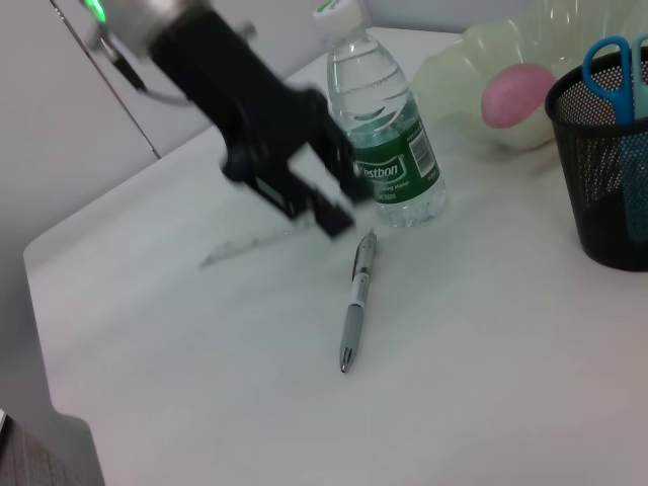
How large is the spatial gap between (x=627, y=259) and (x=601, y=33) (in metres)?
0.28

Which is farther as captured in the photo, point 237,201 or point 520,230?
point 237,201

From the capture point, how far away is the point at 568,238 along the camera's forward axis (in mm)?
409

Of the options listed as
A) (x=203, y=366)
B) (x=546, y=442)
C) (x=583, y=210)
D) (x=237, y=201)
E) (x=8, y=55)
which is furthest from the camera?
(x=8, y=55)

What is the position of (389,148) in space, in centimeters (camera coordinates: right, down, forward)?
(4.2, -7.0, 44.6)

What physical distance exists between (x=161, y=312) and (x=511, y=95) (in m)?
0.35

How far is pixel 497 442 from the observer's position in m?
0.31

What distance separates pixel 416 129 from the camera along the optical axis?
44.9 centimetres

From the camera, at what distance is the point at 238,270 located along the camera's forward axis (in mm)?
551

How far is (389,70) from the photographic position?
43.2 cm

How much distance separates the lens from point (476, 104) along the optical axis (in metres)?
0.57

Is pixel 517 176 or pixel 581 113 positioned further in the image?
pixel 517 176

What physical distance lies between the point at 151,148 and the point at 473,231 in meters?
0.57

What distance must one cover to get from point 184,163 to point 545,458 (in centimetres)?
64.0

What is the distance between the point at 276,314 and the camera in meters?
0.48

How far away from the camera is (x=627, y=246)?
0.35 metres

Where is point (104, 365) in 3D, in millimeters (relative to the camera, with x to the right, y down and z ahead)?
(-190, 101, 519)

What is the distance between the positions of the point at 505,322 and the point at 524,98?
0.641 ft

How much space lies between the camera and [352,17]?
407mm

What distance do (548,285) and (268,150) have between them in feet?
0.63

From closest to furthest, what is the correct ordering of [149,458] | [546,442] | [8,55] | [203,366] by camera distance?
1. [546,442]
2. [149,458]
3. [203,366]
4. [8,55]

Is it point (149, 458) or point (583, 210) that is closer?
point (583, 210)

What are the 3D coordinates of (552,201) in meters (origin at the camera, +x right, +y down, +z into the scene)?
(0.160, -0.031, 0.446)
